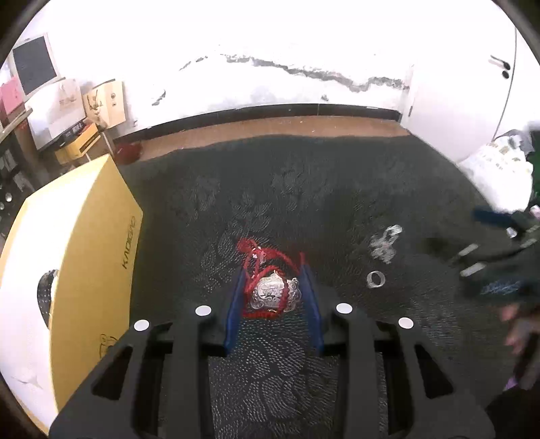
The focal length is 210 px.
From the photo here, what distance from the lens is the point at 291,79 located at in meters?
1.220

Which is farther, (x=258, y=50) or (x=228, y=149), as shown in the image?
(x=258, y=50)

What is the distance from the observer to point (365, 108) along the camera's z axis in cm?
141.9

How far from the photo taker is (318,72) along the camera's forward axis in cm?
119.3

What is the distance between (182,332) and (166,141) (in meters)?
1.547

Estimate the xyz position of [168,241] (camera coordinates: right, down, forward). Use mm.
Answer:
(-128, 29, 236)

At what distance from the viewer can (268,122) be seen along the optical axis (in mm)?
1382

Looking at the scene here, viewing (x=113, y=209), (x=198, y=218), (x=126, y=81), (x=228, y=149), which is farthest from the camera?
(x=126, y=81)

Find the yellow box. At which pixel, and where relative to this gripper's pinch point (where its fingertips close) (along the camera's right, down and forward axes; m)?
(101, 243), offset (-0.166, -0.010, 0.023)

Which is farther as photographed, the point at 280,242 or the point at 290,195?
the point at 290,195

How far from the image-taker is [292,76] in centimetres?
120.3

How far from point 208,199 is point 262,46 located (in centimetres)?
132.1

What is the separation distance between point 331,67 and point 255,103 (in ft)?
2.074

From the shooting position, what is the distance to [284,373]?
145 mm

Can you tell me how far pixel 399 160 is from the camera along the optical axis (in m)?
0.342

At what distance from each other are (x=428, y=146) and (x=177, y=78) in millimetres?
1457

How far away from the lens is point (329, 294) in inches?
3.52

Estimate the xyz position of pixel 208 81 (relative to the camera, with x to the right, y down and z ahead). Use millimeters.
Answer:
(-426, -937, 1141)
